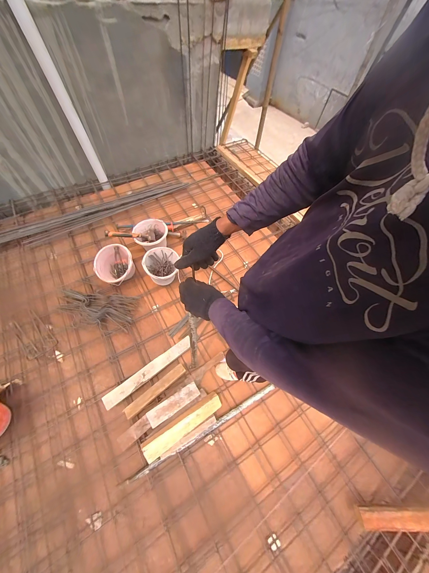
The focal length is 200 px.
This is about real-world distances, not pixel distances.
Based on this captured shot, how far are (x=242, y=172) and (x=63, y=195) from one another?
5.823 feet

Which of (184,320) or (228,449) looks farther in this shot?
(184,320)

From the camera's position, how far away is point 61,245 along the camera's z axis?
5.174 feet

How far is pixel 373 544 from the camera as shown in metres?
0.941

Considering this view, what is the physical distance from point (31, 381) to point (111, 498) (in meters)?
0.722

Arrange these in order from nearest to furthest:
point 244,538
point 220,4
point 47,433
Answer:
point 244,538 < point 47,433 < point 220,4

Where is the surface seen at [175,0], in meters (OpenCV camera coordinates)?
(-0.277, -2.046, 1.427)

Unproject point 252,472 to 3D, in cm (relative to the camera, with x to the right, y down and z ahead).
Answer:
(18.0, 88.8, 95.0)

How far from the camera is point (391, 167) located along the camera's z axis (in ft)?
0.590

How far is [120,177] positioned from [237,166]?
1.228 m

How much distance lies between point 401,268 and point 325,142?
0.262m

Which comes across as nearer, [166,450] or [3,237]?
[166,450]

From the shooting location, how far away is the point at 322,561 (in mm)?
869

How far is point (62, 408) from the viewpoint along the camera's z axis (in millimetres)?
1052

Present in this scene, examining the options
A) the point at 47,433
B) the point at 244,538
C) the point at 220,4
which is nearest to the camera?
the point at 244,538

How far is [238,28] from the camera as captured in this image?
176.6 centimetres

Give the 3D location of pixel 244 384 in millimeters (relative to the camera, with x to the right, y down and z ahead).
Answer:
(175, 566, 1154)

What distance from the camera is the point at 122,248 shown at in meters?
1.352

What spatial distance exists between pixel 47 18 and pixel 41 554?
111.71 inches

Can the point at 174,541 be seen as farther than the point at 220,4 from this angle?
No

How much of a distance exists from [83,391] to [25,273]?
3.314 ft

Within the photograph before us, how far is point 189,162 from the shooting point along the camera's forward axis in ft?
7.238

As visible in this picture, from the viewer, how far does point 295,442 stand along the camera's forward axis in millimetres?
1037
